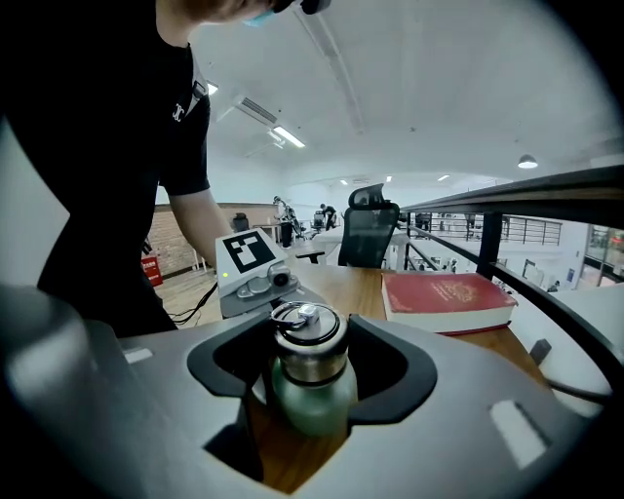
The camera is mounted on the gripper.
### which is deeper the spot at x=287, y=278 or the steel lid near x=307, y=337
The spot at x=287, y=278, I'd say.

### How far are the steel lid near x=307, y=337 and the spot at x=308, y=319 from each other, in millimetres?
Estimated: 12 mm.

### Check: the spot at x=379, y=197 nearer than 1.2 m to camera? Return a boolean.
True

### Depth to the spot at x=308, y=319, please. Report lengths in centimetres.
I'd say 8.7 cm.

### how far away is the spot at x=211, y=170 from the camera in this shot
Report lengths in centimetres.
About 288.8 cm.

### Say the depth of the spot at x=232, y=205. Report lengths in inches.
It's roughly 137.4 in from the lens.

